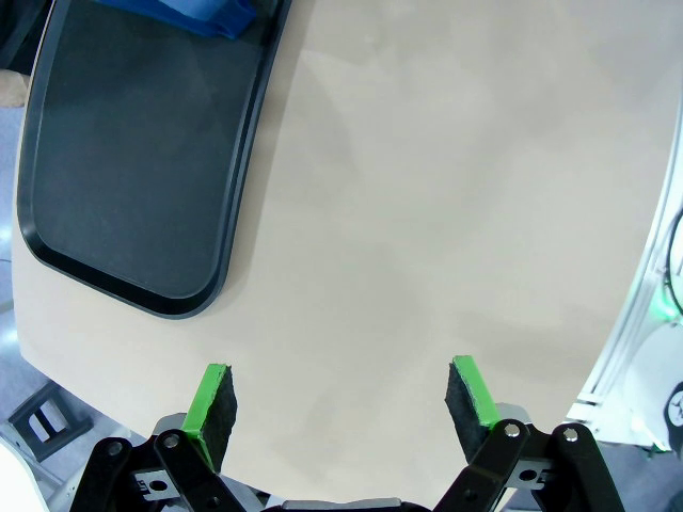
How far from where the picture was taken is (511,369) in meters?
0.27

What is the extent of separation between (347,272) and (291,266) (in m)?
0.04

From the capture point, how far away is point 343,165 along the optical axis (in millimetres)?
260

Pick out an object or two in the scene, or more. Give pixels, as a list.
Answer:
- mug (197, 16)

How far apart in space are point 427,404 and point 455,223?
146 mm

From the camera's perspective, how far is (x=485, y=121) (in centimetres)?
23.8

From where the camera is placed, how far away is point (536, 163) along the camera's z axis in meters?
0.24

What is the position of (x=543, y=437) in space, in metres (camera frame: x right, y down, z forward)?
(0.057, 0.049, 0.090)

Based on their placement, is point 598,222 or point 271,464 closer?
point 598,222

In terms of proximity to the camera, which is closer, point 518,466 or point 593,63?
point 518,466

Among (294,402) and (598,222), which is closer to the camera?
(598,222)

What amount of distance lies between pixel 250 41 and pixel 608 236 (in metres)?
0.30

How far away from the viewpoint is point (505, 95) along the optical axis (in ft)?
0.76

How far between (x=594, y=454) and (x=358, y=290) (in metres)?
0.21

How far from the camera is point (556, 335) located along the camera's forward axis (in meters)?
0.26

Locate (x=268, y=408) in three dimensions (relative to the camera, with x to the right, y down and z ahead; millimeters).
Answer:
(-63, 126, 315)

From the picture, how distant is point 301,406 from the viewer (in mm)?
310

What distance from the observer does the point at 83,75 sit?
0.27 metres
